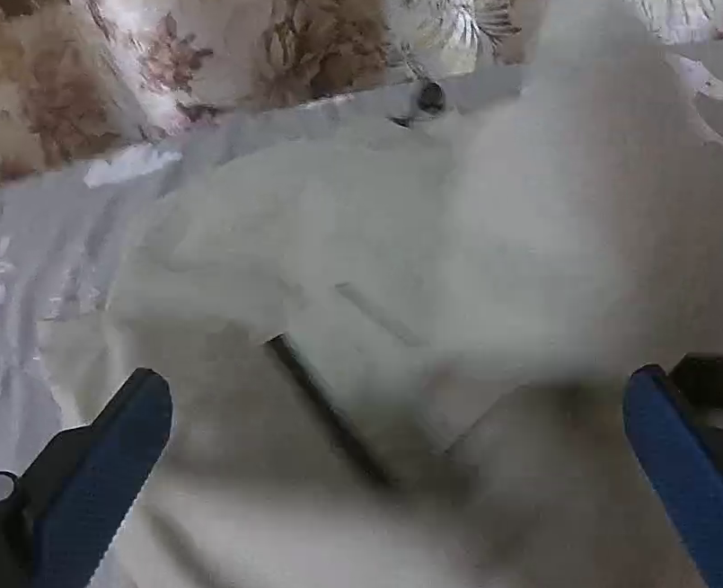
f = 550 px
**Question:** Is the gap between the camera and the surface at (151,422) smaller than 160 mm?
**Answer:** Yes.

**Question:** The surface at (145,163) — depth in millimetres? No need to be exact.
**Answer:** About 369 mm.

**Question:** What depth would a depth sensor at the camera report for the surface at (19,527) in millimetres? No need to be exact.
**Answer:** About 65 mm.

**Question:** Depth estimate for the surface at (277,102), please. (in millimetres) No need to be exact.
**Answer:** About 414 mm.

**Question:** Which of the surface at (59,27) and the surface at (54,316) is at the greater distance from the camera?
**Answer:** The surface at (59,27).

